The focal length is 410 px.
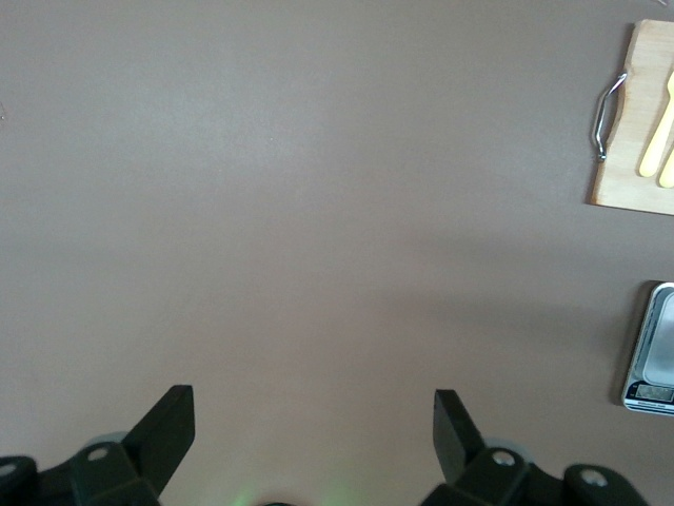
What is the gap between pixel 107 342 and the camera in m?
0.653

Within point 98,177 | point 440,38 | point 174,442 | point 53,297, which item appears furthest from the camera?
point 53,297

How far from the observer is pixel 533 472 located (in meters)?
0.107

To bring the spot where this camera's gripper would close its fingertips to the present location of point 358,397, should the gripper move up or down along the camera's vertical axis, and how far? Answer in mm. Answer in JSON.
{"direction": "down", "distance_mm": 163}

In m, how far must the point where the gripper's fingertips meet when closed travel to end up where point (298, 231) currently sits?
0.457

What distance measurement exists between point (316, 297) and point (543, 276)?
342 mm

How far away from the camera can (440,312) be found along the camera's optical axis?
62.3 centimetres

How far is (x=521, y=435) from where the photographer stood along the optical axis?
0.656 meters

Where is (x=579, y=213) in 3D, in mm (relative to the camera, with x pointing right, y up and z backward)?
(346, 64, -586)

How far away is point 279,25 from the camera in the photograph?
1.817ft

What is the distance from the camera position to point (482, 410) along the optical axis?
2.134 feet

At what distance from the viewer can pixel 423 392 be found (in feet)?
2.128

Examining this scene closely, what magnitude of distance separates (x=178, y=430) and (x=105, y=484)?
4.3 cm

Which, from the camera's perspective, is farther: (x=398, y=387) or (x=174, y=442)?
(x=398, y=387)

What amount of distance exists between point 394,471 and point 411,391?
0.487 feet

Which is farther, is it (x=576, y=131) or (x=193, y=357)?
(x=193, y=357)

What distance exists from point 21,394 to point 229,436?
35.4cm

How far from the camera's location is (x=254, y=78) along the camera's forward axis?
1.865 feet

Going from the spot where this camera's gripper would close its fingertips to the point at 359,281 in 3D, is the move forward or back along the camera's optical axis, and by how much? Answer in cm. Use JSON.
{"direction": "forward", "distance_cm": 45.4}

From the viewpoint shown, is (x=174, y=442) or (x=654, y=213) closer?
(x=174, y=442)

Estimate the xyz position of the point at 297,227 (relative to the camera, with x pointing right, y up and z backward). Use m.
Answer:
(-0.063, 0.045, -0.606)

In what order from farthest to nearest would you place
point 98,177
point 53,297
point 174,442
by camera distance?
point 53,297 > point 98,177 > point 174,442

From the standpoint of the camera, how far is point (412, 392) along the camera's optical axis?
64.9 cm

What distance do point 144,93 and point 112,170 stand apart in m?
0.123

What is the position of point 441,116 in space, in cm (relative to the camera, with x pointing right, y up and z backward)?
(14.2, 19.7, -56.9)

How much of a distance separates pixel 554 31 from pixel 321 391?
0.618 meters

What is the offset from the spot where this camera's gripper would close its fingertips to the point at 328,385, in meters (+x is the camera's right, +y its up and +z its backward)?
(-0.009, -0.142, -0.489)
